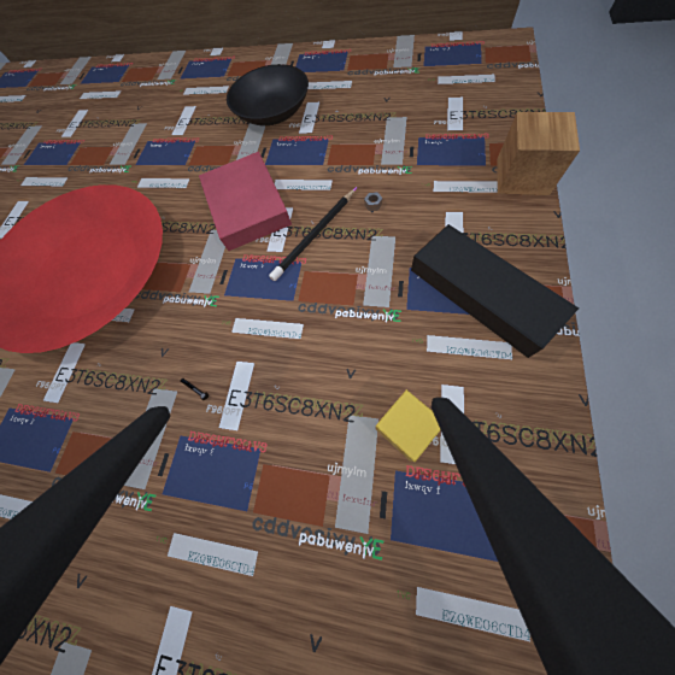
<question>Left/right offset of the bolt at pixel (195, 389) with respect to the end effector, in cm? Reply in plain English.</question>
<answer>The side offset from the fingertips to the bolt at pixel (195, 389) works out to 10.5 centimeters left.</answer>
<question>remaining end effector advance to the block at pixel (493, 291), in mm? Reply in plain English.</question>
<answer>To be level with the block at pixel (493, 291), the gripper must still advance 132 millimeters.</answer>
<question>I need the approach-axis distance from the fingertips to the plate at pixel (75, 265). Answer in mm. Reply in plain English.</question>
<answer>Looking down the gripper's axis, the fingertips are behind the plate at pixel (75, 265) by 237 millimeters.</answer>
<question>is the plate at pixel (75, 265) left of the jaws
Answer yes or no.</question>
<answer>yes</answer>
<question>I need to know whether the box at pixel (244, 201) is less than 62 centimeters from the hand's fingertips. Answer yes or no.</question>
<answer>yes</answer>
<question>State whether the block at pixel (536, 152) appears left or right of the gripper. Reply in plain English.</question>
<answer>Relative to my fingers, the block at pixel (536, 152) is on my right.</answer>
